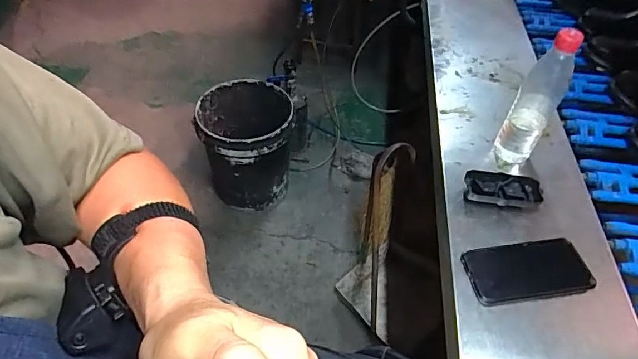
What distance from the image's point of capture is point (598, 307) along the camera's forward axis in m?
0.540

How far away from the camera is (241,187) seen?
4.672 ft

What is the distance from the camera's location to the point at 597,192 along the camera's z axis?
0.739 m

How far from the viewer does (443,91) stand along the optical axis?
846 millimetres

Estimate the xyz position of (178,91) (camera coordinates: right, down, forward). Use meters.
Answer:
(-0.668, -0.419, 2.003)

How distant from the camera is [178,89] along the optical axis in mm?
2002

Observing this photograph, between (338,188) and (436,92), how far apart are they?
2.755ft

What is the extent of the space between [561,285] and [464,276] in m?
0.128

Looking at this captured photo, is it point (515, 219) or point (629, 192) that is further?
point (629, 192)

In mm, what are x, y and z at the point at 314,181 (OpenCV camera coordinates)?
(-19, 8, 1672)

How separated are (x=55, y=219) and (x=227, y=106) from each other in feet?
3.910

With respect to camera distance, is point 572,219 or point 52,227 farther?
point 572,219

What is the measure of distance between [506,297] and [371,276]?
0.814 meters

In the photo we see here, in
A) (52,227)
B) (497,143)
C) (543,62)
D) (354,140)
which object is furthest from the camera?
(354,140)

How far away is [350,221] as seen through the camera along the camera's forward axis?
60.03 inches

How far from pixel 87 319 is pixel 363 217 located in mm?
1280

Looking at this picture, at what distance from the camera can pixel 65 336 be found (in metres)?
0.275

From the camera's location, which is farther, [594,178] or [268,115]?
[268,115]

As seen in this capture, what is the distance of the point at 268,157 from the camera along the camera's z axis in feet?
4.351

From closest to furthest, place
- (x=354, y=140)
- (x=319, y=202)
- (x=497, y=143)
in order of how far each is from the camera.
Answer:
(x=497, y=143)
(x=319, y=202)
(x=354, y=140)

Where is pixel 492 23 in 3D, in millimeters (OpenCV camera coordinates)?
(435, -389, 1050)

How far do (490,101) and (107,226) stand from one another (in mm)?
734

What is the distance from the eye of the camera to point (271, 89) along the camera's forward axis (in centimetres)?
145.9
